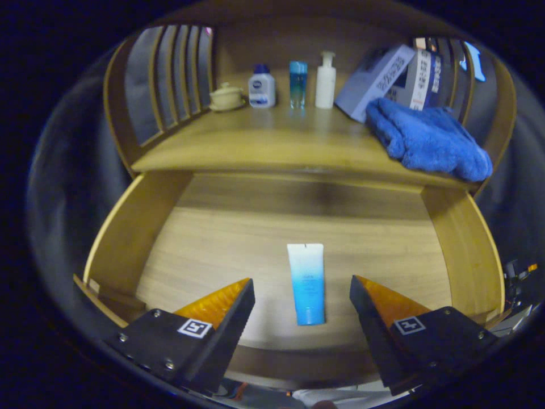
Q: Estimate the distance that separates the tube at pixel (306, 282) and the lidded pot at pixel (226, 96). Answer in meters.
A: 0.448m
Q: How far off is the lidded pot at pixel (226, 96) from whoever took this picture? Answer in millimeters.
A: 354mm
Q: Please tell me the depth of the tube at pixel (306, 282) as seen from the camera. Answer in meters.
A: 0.206m
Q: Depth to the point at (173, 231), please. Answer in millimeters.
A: 302mm
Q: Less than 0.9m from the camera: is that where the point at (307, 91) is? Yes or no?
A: yes
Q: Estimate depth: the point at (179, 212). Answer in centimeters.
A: 33.3cm
